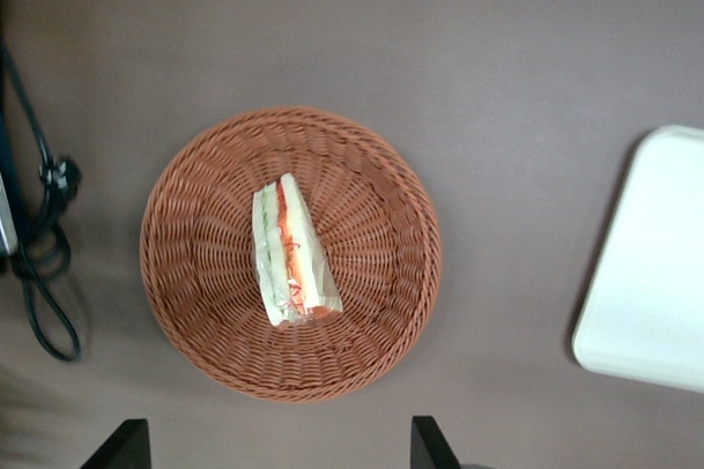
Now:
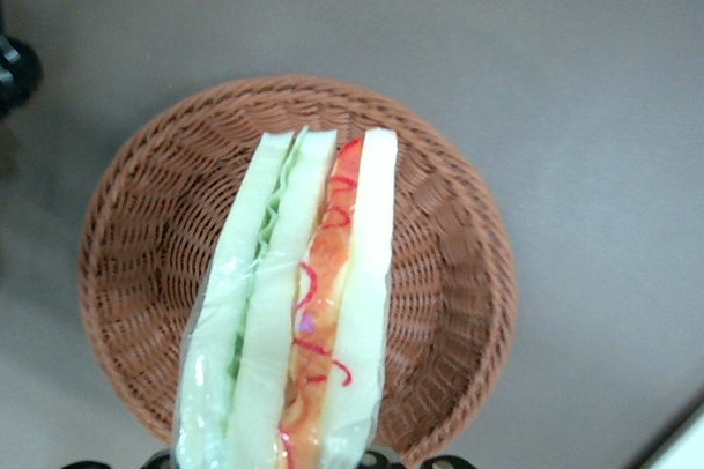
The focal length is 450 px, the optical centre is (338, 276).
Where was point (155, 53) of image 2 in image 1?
[148, 133]
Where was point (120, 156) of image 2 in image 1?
[150, 202]
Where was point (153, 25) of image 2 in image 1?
[141, 116]
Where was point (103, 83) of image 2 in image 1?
[121, 165]
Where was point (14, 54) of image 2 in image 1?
[64, 165]
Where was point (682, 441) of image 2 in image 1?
[601, 268]
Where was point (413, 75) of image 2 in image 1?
[316, 86]
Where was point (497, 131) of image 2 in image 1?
[384, 101]
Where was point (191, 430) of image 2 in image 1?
moved
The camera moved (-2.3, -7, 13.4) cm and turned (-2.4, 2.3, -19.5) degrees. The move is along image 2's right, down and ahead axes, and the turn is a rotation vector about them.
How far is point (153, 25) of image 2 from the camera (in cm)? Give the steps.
Match in image 1: (141, 116)
Lens distortion: small
Corrected for the turn = (141, 116) rotated by (2.4, -2.3, 19.5) degrees = (186, 30)
Shift in x = 186 - 153 = 33 px
Pixels from centre = 186 - 338 = -152 px
Depth = (focal length · move right - pixels from centre · move ahead) / shift = (450 · (-2.3) - (-152) · 13.4) / 33 = (-1035 - (-2036.8)) / 33 = 1001.8 / 33 = 30.4 cm
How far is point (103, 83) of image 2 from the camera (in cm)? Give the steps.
Match in image 1: (121, 165)
Lens distortion: small
Corrected for the turn = (121, 165) rotated by (2.4, -2.3, 19.5) degrees = (150, 71)
Shift in x = 150 - 103 = 47 px
Pixels from centre = 150 - 338 = -188 px
Depth = (focal length · move right - pixels from centre · move ahead) / shift = (450 · (-2.3) - (-188) · 13.4) / 47 = (-1035 - (-2519.2)) / 47 = 1484.2 / 47 = 31.6 cm
